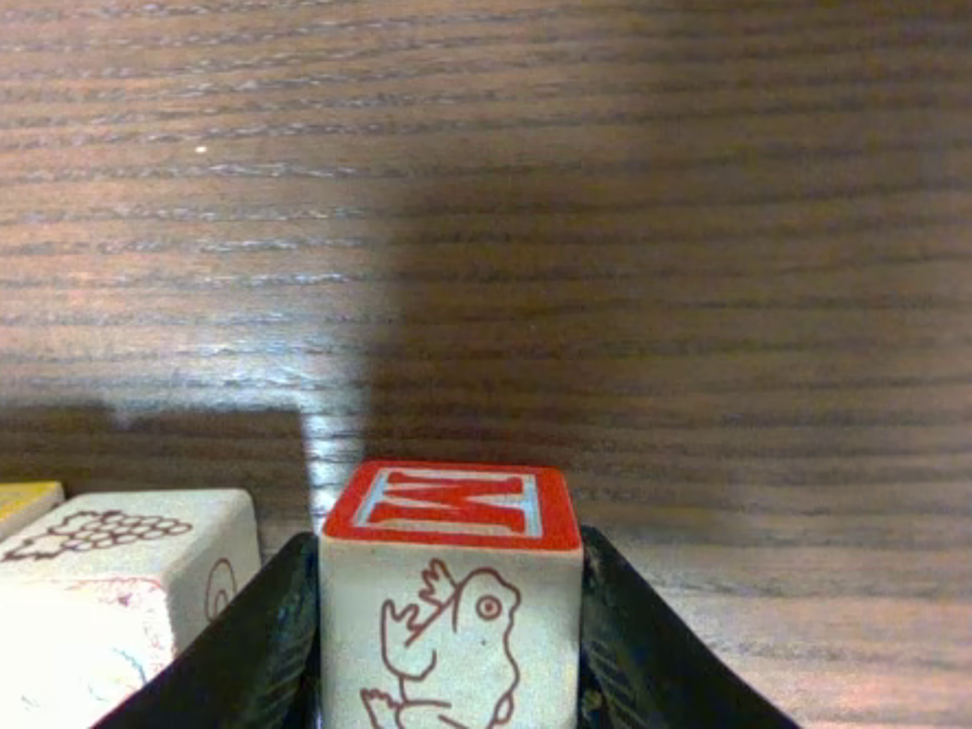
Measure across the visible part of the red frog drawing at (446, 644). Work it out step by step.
Real size ≈ 1.4 cm
Opposite edges: (382, 644), (510, 644)
Size in the image = 510 − 382 = 128 px
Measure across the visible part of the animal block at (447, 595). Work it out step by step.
Real size ≈ 2.9 cm
Opposite edges: (321, 595), (580, 595)
Size in the image = 580 − 321 = 259 px
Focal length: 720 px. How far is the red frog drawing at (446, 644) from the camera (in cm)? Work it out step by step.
Distance from the camera = focal length × real size ÷ size in the image = 720 × 1.4 ÷ 128 = 7.9 cm
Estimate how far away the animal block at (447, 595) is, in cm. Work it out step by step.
Distance from the camera = focal length × real size ÷ size in the image = 720 × 2.9 ÷ 259 = 8.1 cm
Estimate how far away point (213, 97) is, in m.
0.10
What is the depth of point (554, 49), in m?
0.10
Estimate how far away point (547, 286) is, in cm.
10.4
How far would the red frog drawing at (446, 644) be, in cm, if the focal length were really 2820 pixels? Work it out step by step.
Distance from the camera = focal length × real size ÷ size in the image = 2820 × 1.4 ÷ 128 = 30.8 cm
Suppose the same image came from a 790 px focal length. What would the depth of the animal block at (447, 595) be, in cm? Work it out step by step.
Distance from the camera = focal length × real size ÷ size in the image = 790 × 2.9 ÷ 259 = 8.8 cm
